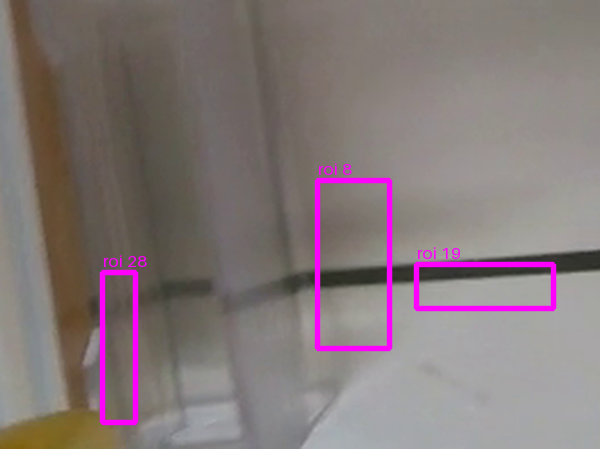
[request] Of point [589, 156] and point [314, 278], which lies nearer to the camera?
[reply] Point [589, 156].
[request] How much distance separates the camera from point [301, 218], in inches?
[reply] 7.8 in.
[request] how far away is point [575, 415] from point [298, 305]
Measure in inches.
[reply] 2.4 in.
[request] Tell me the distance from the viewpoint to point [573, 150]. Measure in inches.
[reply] 6.7 in.
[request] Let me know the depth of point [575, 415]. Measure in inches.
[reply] 6.9 in.
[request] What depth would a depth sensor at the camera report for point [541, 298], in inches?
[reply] 6.9 in.
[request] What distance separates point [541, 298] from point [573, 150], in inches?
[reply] 1.2 in.
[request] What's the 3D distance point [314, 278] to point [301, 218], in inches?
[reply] 0.5 in.
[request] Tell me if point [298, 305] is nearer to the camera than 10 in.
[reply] Yes.
